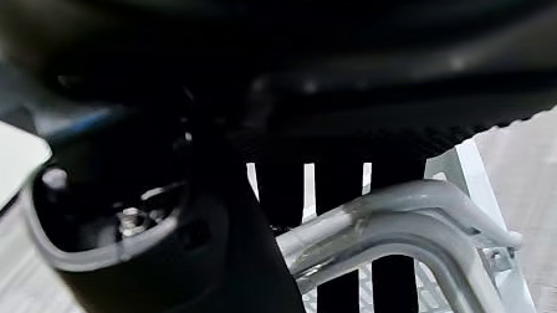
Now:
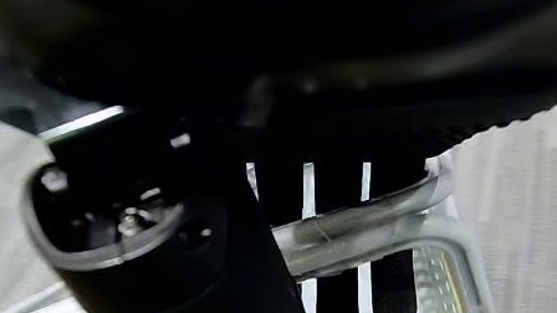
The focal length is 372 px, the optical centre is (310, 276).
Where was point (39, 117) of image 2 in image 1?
on the gripper
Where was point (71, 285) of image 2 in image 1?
on the gripper
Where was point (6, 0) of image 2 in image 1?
on the gripper
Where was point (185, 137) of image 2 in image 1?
on the gripper
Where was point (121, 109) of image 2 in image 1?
on the gripper
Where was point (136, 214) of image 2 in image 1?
on the gripper
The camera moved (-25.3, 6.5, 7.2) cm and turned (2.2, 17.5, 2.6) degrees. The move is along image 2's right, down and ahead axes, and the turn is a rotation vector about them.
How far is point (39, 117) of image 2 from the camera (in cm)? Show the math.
Same point in image 1: it moves with the camera, so can't triangulate
Depth by eye ≈ 5.4 cm
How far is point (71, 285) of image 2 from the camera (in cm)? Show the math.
Same point in image 1: it moves with the camera, so can't triangulate
Depth by eye ≈ 6.0 cm
